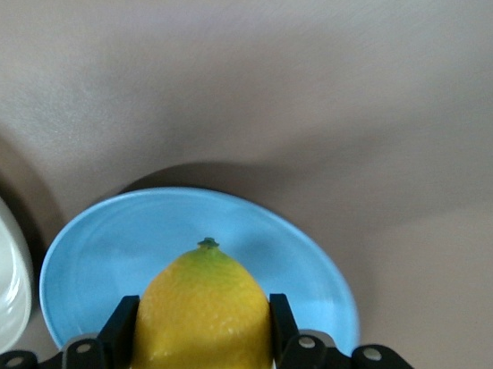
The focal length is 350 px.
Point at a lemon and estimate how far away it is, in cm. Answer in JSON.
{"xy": [202, 334], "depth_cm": 12.5}
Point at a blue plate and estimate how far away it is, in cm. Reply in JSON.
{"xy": [105, 256], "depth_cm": 23.4}
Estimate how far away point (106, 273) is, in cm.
24.0
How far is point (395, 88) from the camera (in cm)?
17.8
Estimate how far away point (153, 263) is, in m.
0.233
